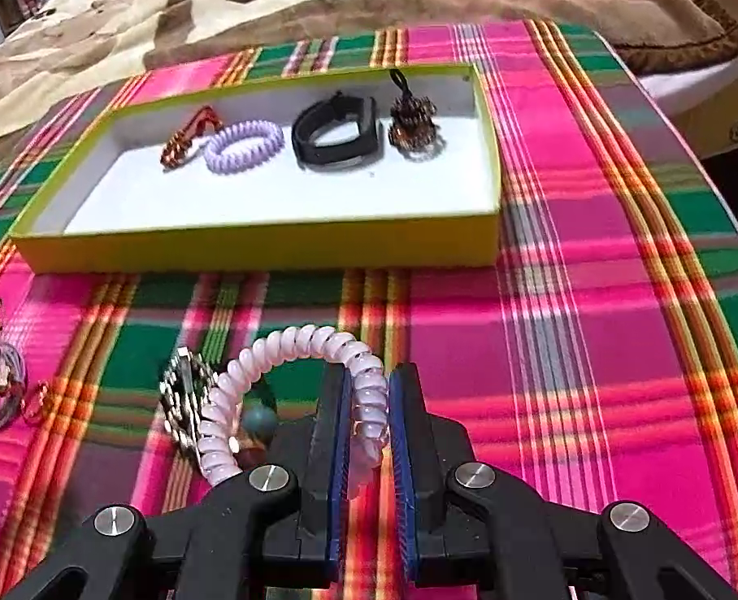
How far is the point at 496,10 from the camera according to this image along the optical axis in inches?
21.91

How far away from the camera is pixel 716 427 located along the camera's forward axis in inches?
6.09

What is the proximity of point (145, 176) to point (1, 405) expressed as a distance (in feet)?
0.61

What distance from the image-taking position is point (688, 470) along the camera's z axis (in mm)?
148

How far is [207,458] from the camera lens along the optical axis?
122 mm

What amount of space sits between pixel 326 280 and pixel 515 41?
11.90 inches

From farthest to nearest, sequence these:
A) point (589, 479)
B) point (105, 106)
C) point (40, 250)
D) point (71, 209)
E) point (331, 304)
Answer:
point (105, 106), point (71, 209), point (40, 250), point (331, 304), point (589, 479)

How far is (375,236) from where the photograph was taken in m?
0.22

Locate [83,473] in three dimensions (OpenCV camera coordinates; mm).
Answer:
(-121, 77, 181)

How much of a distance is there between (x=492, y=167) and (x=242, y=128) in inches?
7.26

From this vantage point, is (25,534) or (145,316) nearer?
(25,534)

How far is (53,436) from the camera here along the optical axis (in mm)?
194

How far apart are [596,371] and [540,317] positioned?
35 millimetres

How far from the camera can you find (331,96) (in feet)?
1.04

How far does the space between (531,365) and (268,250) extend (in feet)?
0.42

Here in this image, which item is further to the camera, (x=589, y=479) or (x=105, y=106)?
(x=105, y=106)

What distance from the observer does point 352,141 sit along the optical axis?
10.95 inches

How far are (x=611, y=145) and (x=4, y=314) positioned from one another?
1.279ft

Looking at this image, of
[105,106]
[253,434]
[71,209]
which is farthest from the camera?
[105,106]

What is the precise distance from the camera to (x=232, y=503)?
75mm

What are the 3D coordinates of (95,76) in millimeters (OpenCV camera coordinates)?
(-435, -344, 647)

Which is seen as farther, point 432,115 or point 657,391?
point 432,115

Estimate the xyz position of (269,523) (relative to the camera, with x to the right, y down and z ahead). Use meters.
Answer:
(-0.016, 0.036, 0.075)
